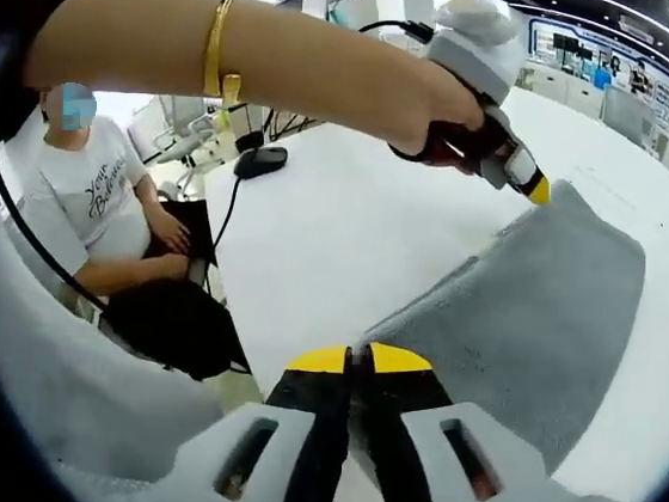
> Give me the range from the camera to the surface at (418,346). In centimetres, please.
Around 17.2 centimetres.
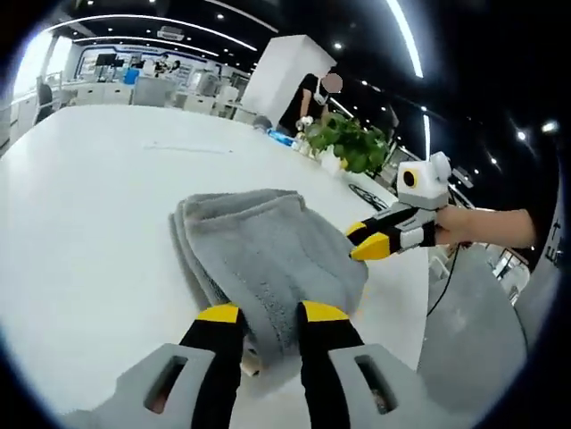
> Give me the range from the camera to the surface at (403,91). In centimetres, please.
Around 267.8 centimetres.
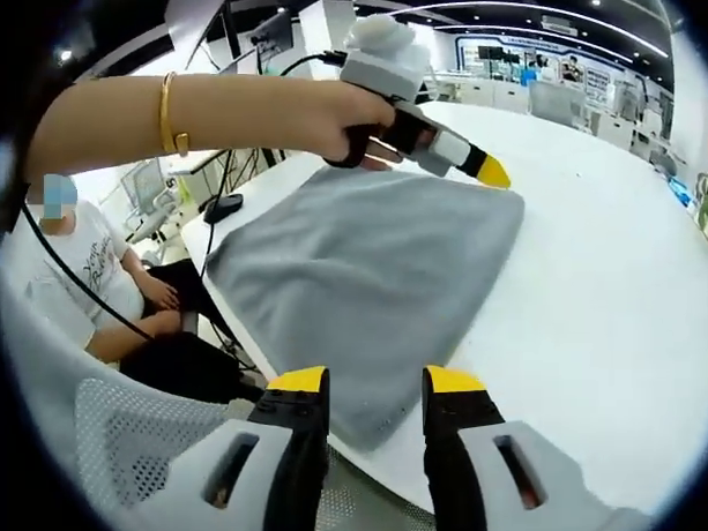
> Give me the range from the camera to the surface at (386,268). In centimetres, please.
Around 25.8 centimetres.
